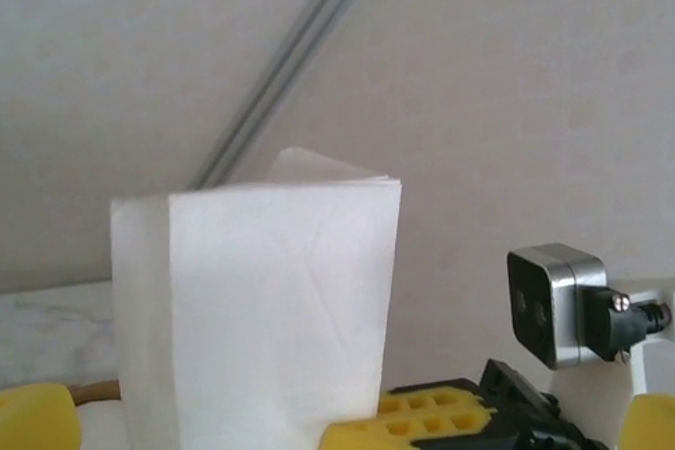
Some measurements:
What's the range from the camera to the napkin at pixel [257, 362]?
162mm.
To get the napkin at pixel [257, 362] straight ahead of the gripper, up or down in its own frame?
Down.
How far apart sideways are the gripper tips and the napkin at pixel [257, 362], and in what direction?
Left: 28mm.
